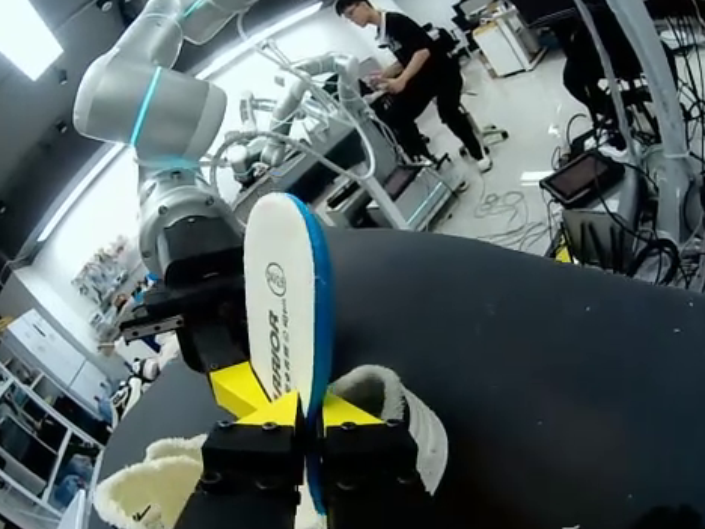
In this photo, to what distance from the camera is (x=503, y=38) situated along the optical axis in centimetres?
260.6

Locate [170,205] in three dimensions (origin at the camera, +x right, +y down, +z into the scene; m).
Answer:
(-0.151, -0.052, 0.234)

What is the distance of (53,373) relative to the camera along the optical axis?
2369 mm

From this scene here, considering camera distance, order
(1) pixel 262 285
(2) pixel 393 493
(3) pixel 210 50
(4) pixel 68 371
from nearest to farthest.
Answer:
(2) pixel 393 493 < (1) pixel 262 285 < (4) pixel 68 371 < (3) pixel 210 50

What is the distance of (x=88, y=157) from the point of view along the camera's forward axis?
312.7cm

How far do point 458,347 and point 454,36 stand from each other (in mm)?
6441

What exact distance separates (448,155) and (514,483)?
2.519 m

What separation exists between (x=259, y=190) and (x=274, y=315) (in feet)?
3.750

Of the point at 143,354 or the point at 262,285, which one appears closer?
the point at 262,285

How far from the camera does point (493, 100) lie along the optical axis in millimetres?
2732

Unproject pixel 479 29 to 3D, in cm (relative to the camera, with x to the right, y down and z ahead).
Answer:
(158.1, -272.1, 274.4)

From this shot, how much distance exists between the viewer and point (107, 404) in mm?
2484

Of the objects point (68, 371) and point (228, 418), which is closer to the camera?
point (228, 418)

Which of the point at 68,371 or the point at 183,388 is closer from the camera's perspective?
the point at 183,388

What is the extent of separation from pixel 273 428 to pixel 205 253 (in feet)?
0.466

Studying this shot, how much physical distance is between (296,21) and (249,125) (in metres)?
3.513

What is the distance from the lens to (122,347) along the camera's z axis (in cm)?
289.5

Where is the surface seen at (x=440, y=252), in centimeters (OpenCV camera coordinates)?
(7.9, -1.1, 27.7)

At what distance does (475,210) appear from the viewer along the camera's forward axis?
1675 millimetres

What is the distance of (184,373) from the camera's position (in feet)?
1.501

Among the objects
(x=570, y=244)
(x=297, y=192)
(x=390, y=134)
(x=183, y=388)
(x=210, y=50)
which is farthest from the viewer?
(x=210, y=50)

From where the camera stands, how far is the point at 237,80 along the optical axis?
380.1cm

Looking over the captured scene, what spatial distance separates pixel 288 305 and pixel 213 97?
0.923 feet
